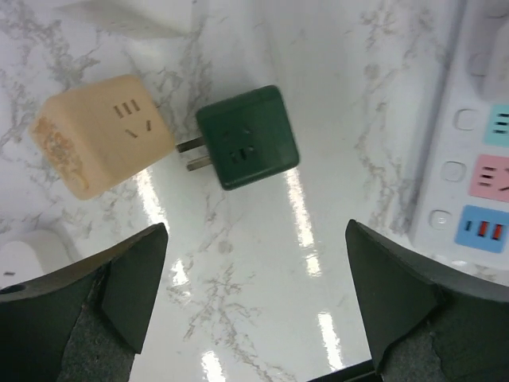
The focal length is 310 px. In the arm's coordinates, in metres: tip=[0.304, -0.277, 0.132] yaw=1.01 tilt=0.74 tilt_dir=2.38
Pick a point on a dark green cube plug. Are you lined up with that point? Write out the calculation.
Dark green cube plug: at (246, 130)
Going straight down, the gripper lands at: (233, 192)
Error right in the image ≈ 0.004 m
Error up in the image ≈ 0.048 m
Image right, in the arm's axes = (cos(yaw), sin(yaw)) = (cos(1.01), sin(1.01)) = (0.532, 0.847)
Image up, in the arm's axes = (-sin(yaw), cos(yaw)) = (-0.847, 0.532)
Move = error right · image right + error up · image up = 0.004 · (0.532, 0.847) + 0.048 · (-0.847, 0.532) = (-0.039, 0.029) m
Target = tip + move = (0.304, -0.277) + (-0.039, 0.029) = (0.265, -0.248) m
Length of the move = √((-0.039)² + 0.029²) = 0.049 m
Lined up (within 0.02 m)? 0.049 ≥ 0.02, so no
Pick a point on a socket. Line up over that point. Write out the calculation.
Socket: at (483, 226)
Going straight down, the gripper lands at: (233, 192)
Error right in the image ≈ 0.203 m
Error up in the image ≈ -0.030 m
Image right, in the arm's axes = (cos(yaw), sin(yaw)) = (cos(1.01), sin(1.01)) = (0.532, 0.847)
Image up, in the arm's axes = (-sin(yaw), cos(yaw)) = (-0.847, 0.532)
Move = error right · image right + error up · image up = 0.203 · (0.532, 0.847) + (-0.030) · (-0.847, 0.532) = (0.133, 0.156) m
Target = tip + move = (0.304, -0.277) + (0.133, 0.156) = (0.437, -0.121) m
Length of the move = √(0.133² + 0.156²) = 0.205 m
Already lined up (within 0.02 m)? 0.205 ≥ 0.02, so no
